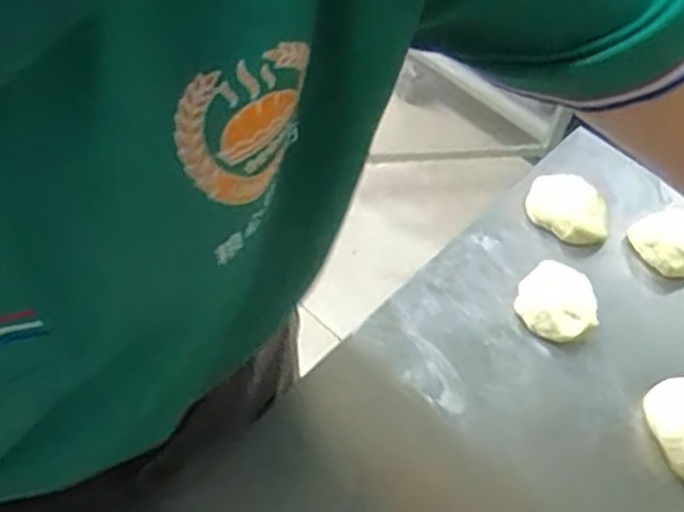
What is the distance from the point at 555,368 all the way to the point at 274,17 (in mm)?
466

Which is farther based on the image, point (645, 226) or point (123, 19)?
point (645, 226)

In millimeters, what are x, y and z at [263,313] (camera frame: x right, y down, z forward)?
(-36, 27, 356)

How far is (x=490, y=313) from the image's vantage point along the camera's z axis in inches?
24.68

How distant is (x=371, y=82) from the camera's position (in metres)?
0.264

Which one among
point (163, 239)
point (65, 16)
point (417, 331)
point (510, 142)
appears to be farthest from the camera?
point (510, 142)

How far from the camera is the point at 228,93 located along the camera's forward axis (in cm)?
23.1

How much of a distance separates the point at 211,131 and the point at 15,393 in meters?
0.114

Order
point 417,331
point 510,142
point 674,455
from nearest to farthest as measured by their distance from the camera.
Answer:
1. point 674,455
2. point 417,331
3. point 510,142

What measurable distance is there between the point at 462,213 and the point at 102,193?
1.517 meters

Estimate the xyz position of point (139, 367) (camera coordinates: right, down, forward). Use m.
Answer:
(-0.077, 0.043, 0.297)

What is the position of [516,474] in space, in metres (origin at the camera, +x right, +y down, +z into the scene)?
(0.128, 0.161, 0.557)

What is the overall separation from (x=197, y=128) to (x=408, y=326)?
400 mm

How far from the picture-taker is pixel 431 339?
1.992ft

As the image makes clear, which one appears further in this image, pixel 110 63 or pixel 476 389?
pixel 476 389

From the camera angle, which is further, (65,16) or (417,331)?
(417,331)

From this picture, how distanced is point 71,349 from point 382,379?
351mm

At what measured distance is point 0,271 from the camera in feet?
0.760

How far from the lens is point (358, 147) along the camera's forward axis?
28.6cm

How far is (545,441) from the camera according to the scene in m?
0.580

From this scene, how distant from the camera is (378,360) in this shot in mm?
589

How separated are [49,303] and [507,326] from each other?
443 mm

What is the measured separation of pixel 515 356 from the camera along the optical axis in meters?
0.609
